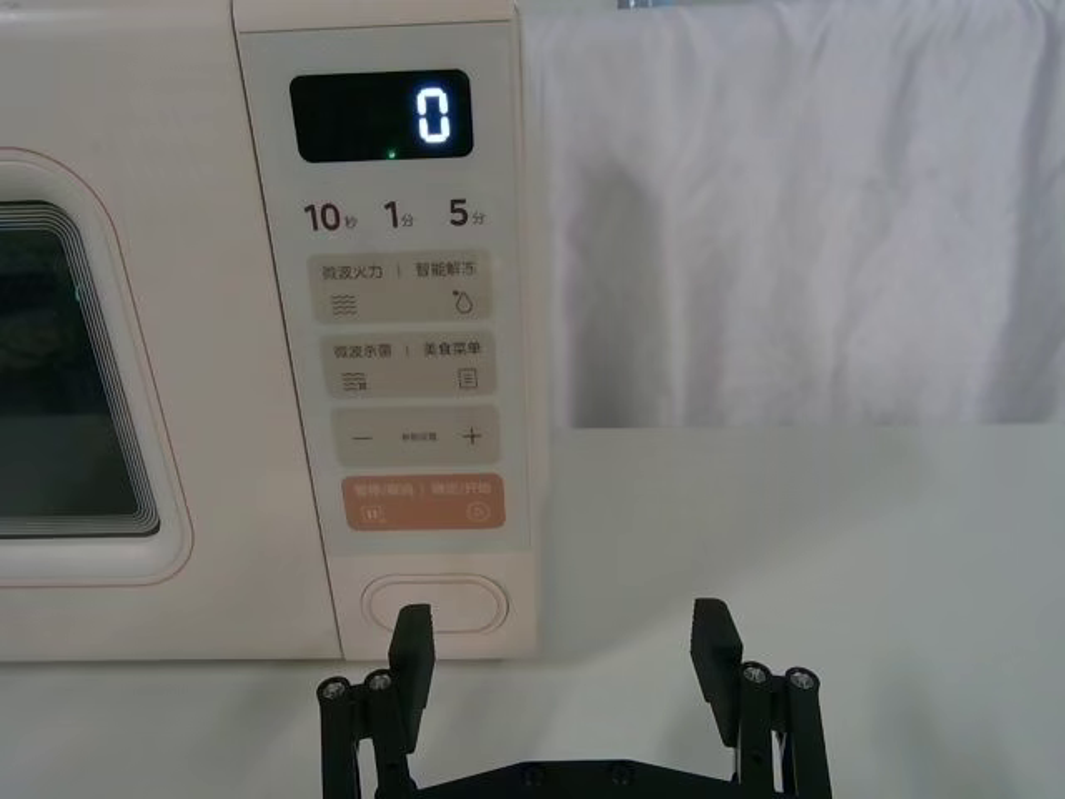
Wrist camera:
In real life, the display located at (371, 115) is about 52 millimeters long.
In this image, the depth of the display located at (371, 115) is roughly 190 millimeters.
